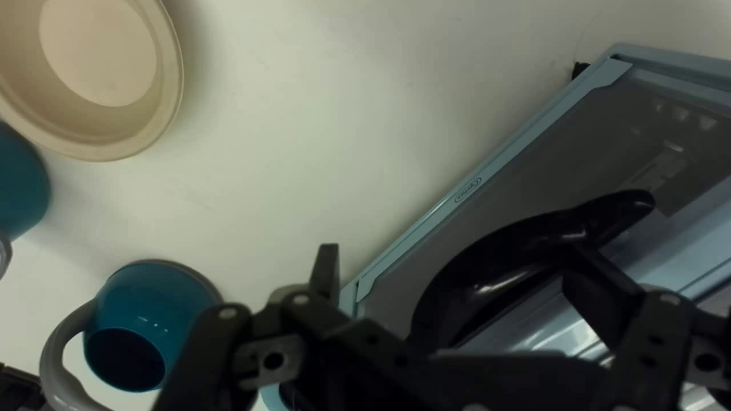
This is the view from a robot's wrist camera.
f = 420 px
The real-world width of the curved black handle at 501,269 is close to 1.1 inches.
